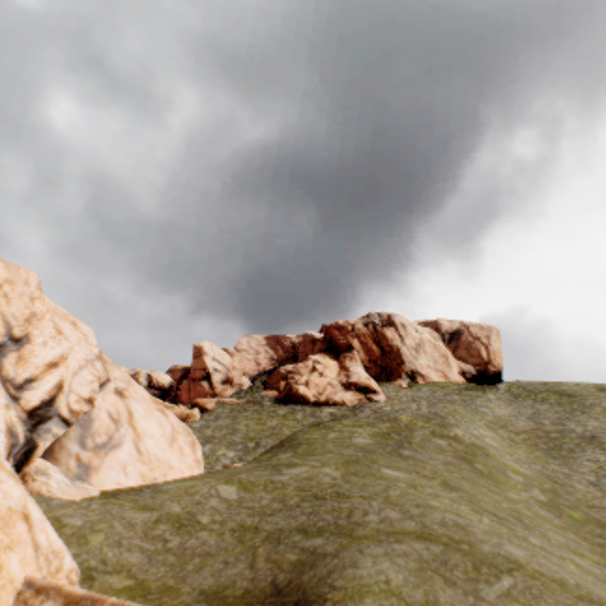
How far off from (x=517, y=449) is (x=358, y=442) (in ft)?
53.5

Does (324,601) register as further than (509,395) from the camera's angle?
No

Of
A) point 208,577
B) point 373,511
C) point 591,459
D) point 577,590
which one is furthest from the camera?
point 591,459

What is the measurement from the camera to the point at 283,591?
11.9 meters

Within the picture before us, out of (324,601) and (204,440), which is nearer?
(324,601)

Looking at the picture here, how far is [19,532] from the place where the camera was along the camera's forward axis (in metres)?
11.4

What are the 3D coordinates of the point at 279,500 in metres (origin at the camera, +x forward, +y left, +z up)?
(18.65, 0.70, -6.36)

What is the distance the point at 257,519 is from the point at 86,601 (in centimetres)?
729

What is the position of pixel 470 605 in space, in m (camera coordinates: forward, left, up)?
(11.05, -3.28, -5.92)

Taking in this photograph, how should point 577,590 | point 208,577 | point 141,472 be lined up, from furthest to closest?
point 141,472
point 208,577
point 577,590

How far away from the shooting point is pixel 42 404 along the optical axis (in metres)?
18.1

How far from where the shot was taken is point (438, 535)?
46.3ft

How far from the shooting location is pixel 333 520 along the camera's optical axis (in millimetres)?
15936

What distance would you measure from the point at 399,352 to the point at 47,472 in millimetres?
61938

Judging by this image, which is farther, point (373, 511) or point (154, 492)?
point (154, 492)

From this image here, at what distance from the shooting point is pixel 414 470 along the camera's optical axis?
2452 centimetres

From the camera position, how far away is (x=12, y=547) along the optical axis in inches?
432

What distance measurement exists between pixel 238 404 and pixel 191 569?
180 ft

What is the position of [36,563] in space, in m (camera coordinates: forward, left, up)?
(11.61, 5.18, -5.16)

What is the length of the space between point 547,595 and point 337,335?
67611 mm

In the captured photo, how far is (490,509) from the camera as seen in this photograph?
20.9m

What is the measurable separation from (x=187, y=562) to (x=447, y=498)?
950cm

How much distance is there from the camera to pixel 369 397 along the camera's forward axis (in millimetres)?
67803
